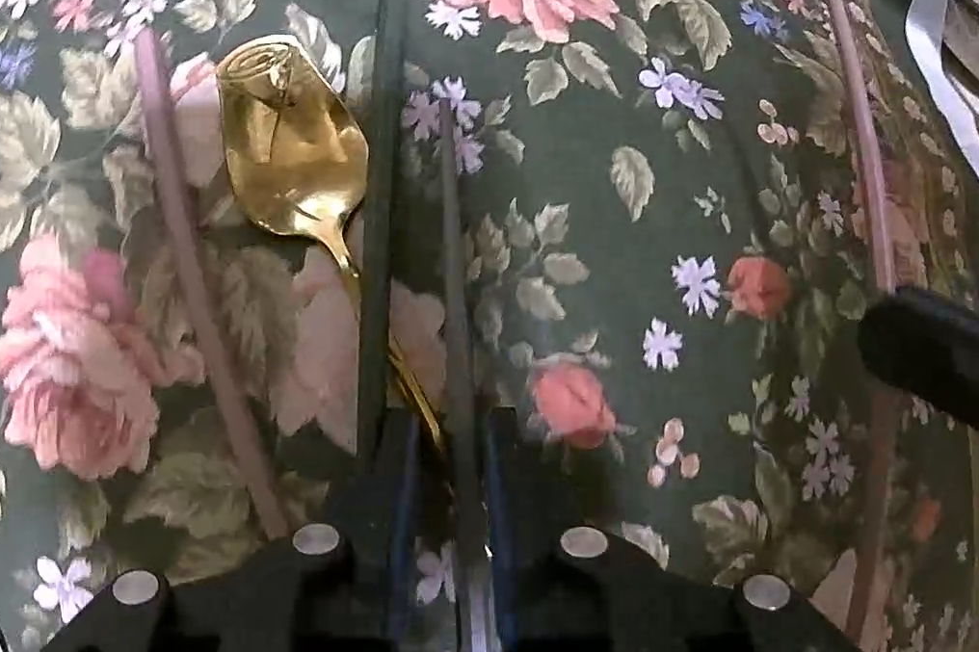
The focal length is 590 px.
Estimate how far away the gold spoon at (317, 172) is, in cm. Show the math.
True span ≈ 3.2 cm
Edge pixels: (231, 183), (367, 166)
Span in pixels = sqrt((367 - 231)^2 + (183 - 166)^2) = 137 px
Depth = focal length * true span / span in pixels = 590 * 3.2 / 137 = 13.8 cm
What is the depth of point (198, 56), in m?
0.139
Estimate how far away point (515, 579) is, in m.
0.074
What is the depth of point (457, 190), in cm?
13.8
